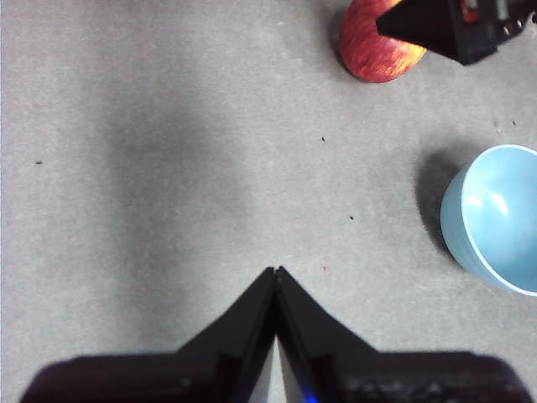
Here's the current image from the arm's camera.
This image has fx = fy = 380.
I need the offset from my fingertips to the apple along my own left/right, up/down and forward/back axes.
8 cm to the right, then 7 cm up, then 23 cm forward

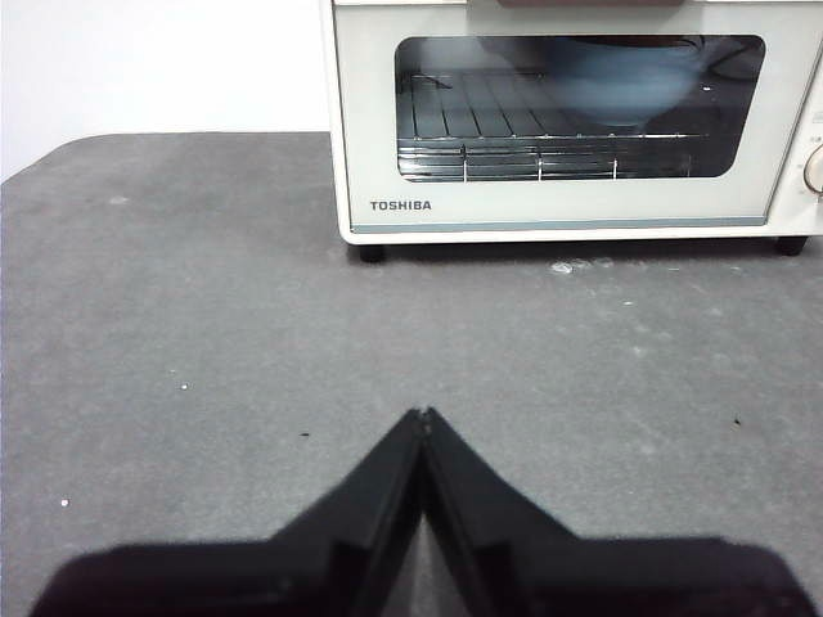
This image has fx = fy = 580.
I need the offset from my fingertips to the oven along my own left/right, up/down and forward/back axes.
2 cm to the right, then 3 cm up, then 29 cm forward

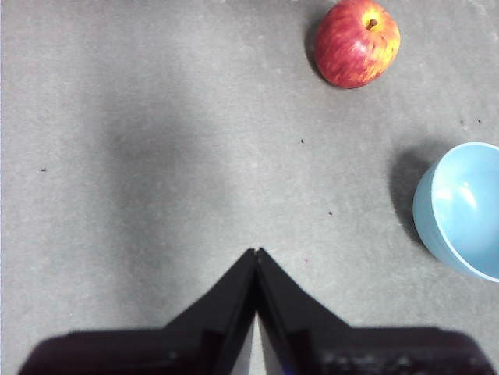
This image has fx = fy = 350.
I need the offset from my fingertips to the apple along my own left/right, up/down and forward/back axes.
9 cm to the right, then 8 cm up, then 23 cm forward

